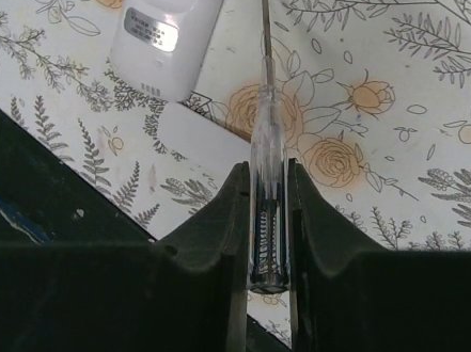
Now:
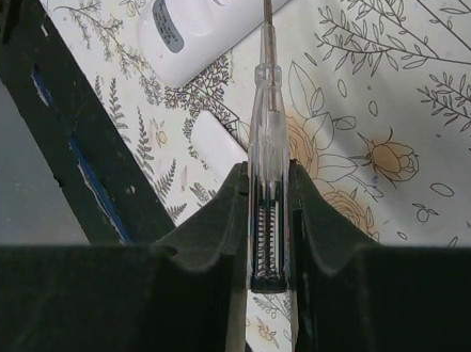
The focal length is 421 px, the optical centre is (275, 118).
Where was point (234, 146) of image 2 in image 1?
[212, 129]
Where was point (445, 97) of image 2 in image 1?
[408, 34]
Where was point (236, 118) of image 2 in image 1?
[208, 100]
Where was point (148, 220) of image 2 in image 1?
[109, 239]
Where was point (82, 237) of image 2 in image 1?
hidden
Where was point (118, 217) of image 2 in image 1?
hidden
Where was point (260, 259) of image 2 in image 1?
moved
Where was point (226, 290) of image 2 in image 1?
on the gripper
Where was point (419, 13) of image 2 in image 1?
out of view
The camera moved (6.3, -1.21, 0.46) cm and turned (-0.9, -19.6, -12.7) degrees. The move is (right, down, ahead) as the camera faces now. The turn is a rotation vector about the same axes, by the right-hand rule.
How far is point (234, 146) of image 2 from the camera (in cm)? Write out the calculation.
Same point in image 1: (212, 129)
Lens distortion: small
With the camera's turn undone = (212, 129) rotated by (0.9, 19.6, 12.7) degrees = (356, 124)
Shift in x = 356 - 234 = 122 px
Pixels from centre = 356 - 275 = 81 px
Depth = (focal length · move right - pixels from centre · move ahead) / shift = (421 · 6.3 - 81 · 0.46) / 122 = (2652.3 - 37.26) / 122 = 2615.04 / 122 = 21.4 cm
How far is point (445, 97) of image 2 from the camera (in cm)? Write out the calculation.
Same point in image 1: (408, 34)
Lens distortion: small
With the camera's turn undone = (408, 34) rotated by (0.9, 19.6, 12.7) degrees = (614, 65)
Shift in x = 614 - 445 = 169 px
Pixels from centre = 614 - 275 = 339 px
Depth = (focal length · move right - pixels from centre · move ahead) / shift = (421 · 6.3 - 339 · 0.46) / 169 = (2652.3 - 155.94) / 169 = 2496.36 / 169 = 14.8 cm
